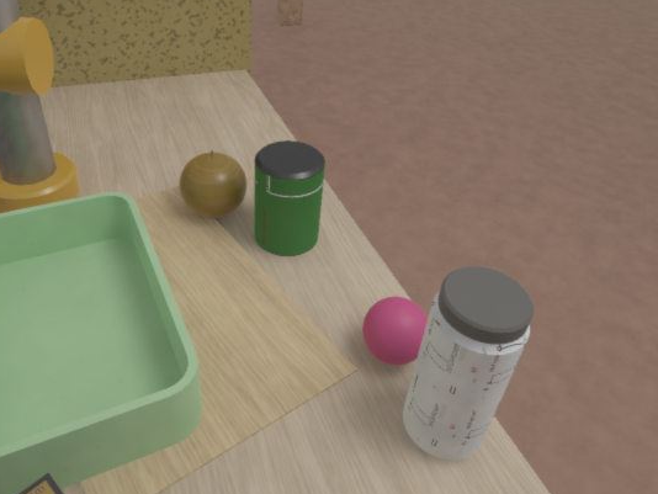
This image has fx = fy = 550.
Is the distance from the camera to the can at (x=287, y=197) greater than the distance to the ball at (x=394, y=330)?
yes
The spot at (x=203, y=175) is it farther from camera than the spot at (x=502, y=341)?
yes
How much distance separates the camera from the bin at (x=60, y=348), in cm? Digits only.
49.0
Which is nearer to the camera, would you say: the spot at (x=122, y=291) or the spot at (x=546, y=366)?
spot at (x=122, y=291)
